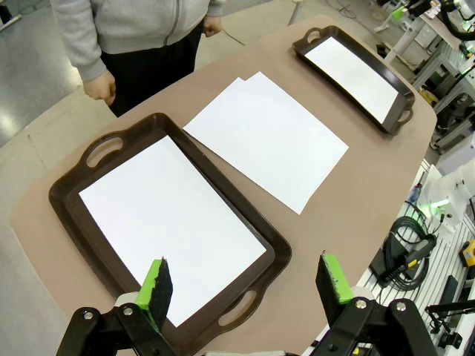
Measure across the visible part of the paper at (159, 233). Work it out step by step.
Physical size ≈ 20.8 cm
Edges: (124, 263), (213, 190)
Size in pixels = √((213 − 124)² + (263 − 190)²) = 115 px
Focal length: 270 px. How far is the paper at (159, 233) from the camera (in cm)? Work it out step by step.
Distance from the camera = focal length × physical size / size in pixels = 270 × 20.8 / 115 = 48.8 cm
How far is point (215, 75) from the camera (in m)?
0.62
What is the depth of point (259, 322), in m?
0.43
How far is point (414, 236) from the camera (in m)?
0.72
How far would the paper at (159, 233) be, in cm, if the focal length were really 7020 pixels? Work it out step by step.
Distance from the camera = focal length × physical size / size in pixels = 7020 × 20.8 / 115 = 1269.7 cm
